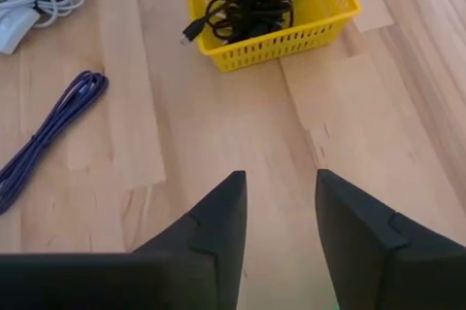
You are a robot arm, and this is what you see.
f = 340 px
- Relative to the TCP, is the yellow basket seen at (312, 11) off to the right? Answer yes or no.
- Yes.
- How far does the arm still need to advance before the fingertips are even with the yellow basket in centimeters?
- 29.0 centimeters.
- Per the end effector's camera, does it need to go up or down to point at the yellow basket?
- Up.
